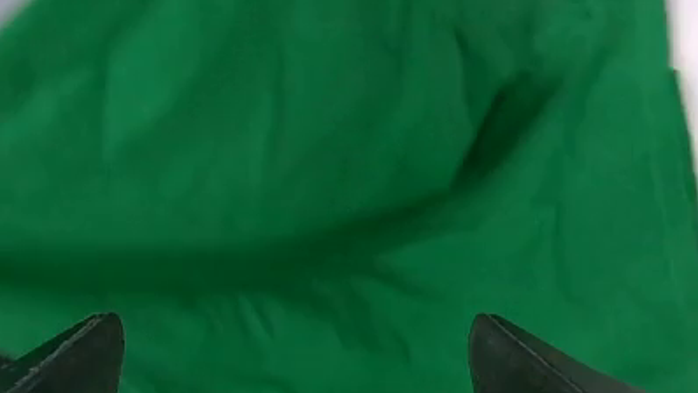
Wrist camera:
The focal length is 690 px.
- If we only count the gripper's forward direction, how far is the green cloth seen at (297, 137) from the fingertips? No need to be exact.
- 14 centimetres
